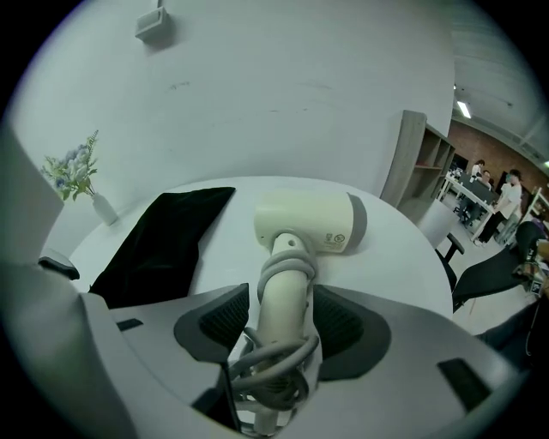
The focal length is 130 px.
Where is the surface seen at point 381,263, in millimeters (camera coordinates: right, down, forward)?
(142, 59, 144)

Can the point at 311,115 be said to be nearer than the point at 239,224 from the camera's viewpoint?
No

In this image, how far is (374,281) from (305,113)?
1.637ft

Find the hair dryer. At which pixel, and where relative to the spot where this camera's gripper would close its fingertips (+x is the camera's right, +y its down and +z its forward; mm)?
(309, 223), offset (39, -50, 21)

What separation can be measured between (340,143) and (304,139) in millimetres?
171

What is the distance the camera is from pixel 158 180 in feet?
1.20

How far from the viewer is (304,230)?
0.13 meters

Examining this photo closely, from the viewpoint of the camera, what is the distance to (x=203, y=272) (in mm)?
151

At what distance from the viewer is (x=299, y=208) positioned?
0.419 ft

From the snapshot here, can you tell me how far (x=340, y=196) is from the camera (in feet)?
0.44

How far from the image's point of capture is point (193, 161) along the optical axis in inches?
14.64

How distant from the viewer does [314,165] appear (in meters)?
0.50

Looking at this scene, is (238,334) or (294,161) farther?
(294,161)

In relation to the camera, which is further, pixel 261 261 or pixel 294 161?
pixel 294 161

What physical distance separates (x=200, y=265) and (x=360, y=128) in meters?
0.70

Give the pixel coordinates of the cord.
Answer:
[274, 363]

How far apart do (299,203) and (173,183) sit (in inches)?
19.44

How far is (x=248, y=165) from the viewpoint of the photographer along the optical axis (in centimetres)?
43.2

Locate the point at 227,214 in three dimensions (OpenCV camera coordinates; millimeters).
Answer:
(-95, -11, 243)
